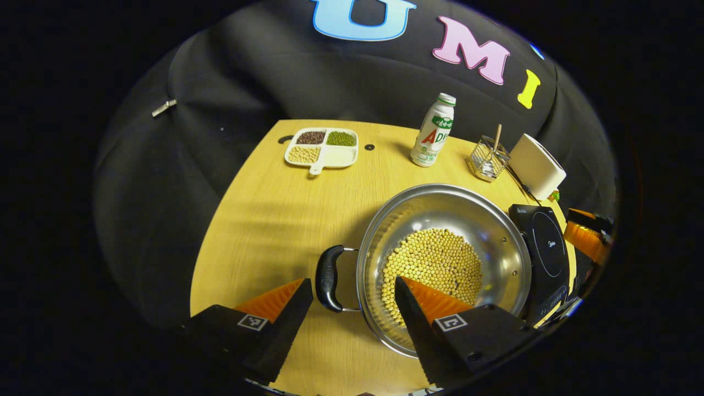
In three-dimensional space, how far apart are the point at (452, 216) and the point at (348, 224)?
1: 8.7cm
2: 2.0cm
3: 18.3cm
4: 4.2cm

3

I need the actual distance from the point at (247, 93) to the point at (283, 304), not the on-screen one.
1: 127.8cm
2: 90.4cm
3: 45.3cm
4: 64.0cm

4

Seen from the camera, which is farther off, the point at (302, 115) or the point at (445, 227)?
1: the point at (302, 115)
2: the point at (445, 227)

1

